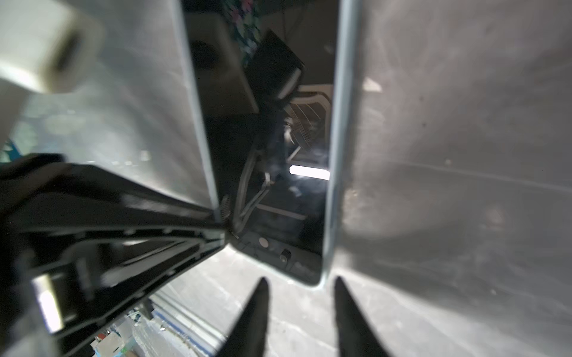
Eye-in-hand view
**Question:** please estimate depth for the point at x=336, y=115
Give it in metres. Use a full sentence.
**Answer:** Seen from the camera, the point at x=336, y=115 lies at a depth of 0.077 metres.

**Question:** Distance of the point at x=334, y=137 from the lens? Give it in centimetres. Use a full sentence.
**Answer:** The estimated depth of the point at x=334, y=137 from the camera is 8.0 centimetres.

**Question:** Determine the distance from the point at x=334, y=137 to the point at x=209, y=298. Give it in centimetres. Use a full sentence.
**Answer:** Going straight from the point at x=334, y=137 to the point at x=209, y=298 covers 21.4 centimetres.

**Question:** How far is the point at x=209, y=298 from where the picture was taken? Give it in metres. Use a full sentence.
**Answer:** From where the picture was taken, the point at x=209, y=298 is about 0.207 metres away.

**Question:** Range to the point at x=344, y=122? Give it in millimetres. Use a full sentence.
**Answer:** Along the camera's viewing axis, the point at x=344, y=122 is 77 millimetres out.

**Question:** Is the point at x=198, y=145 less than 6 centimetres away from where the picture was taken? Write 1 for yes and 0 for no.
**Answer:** 0

